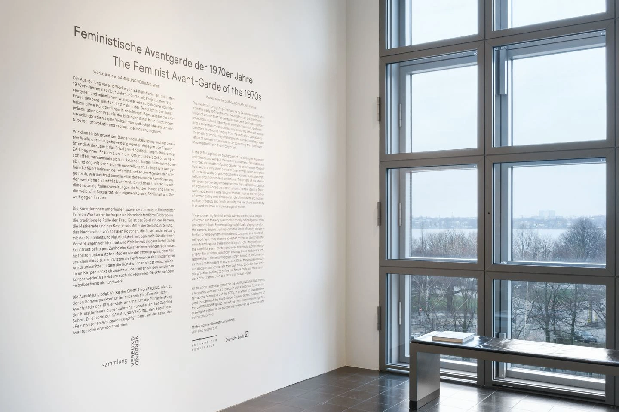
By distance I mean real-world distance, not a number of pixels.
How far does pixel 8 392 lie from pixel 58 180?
1093mm

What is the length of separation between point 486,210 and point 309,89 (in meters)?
1.89

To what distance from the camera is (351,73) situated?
5.58 m

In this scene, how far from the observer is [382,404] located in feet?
13.8

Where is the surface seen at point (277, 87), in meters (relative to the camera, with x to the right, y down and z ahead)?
(-0.27, -1.00, 4.71)

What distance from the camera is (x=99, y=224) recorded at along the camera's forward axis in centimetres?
323

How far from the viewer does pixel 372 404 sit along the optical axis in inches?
165

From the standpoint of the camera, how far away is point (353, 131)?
18.2 ft

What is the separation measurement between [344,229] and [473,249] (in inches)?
49.7

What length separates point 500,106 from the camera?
15.9 ft

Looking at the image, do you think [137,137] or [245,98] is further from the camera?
[245,98]

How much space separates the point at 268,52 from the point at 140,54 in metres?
1.35

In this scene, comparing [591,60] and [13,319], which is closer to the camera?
[13,319]

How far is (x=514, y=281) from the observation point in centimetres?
474

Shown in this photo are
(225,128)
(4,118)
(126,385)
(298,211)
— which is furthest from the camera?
(298,211)

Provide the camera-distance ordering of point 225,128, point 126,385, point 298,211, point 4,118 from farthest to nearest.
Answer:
1. point 298,211
2. point 225,128
3. point 126,385
4. point 4,118

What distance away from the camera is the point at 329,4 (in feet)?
17.7

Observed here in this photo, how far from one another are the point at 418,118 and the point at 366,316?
6.43ft

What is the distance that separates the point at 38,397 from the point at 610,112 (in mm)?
4320

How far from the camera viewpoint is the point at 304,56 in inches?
198

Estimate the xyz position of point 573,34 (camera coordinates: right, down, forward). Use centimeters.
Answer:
(210, -137, 447)

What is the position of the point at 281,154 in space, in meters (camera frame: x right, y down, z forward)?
(-0.24, -0.44, 4.73)

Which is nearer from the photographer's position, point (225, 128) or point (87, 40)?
point (87, 40)
